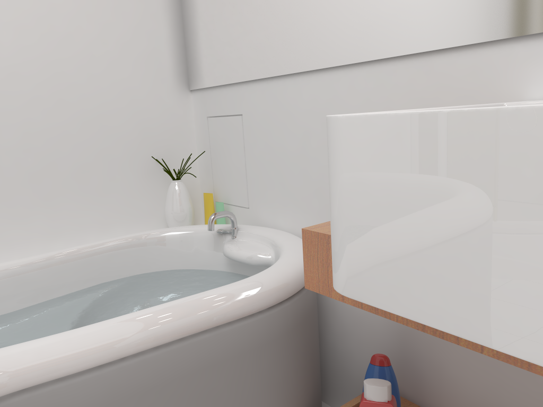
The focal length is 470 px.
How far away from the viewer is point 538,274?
39 cm

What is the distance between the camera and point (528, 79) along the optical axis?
880mm

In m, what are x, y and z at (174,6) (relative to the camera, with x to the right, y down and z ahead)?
(-0.37, -0.75, 1.79)

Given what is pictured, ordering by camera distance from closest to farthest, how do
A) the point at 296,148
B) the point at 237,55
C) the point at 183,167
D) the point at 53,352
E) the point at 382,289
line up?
the point at 382,289 < the point at 53,352 < the point at 296,148 < the point at 237,55 < the point at 183,167

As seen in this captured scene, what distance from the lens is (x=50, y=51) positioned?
5.05 ft

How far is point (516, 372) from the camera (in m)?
0.99

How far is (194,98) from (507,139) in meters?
1.59

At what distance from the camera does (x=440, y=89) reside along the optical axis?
102 cm

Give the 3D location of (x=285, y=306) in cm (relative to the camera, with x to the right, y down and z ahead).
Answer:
(3, 24, 108)

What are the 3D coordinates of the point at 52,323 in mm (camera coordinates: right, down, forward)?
(-572, 313, 1229)

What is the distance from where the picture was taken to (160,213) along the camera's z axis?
1845 mm

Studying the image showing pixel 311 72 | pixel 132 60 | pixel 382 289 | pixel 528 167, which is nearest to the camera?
pixel 528 167

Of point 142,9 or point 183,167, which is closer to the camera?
point 142,9

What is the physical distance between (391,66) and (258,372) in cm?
77

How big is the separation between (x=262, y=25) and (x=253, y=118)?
0.29 m

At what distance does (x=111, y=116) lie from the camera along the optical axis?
5.53ft

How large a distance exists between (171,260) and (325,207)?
571mm

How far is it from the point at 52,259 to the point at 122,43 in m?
0.80

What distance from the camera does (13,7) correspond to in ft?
4.80

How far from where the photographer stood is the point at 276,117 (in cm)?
148

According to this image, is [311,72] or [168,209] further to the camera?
[168,209]

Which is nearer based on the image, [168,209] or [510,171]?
[510,171]

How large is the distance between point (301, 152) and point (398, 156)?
0.94 meters
